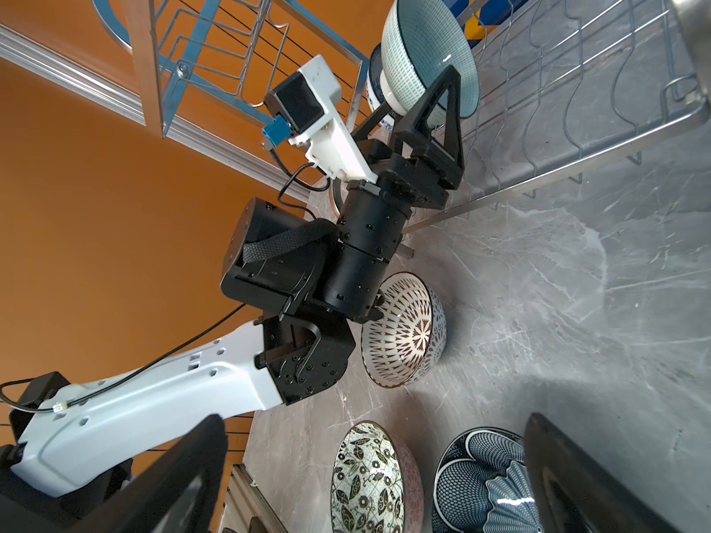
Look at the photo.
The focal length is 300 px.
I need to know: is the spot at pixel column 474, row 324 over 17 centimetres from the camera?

Yes.

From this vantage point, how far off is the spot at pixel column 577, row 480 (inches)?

Roughly 2.8 inches from the viewpoint.

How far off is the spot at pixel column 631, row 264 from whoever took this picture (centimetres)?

Estimated at 20.6 centimetres.

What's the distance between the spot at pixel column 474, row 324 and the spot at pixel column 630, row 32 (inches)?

Roughly 11.3 inches in a straight line.

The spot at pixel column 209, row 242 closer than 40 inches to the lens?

Yes.

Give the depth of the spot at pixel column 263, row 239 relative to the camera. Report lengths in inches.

Close to 8.6 inches.

